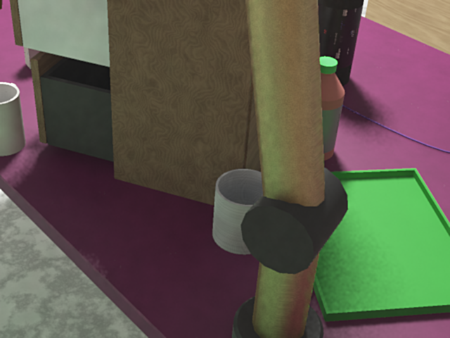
1. camera to the tray at <385, 250> longer than camera to point <98, 77>? (Y/N)
N
2. Under 200 cm from the camera, point <71, 174>? (Y/N)
Y
3. Q: distance between the tray at <385, 250> and the mug at <10, 120>?
57.7 cm
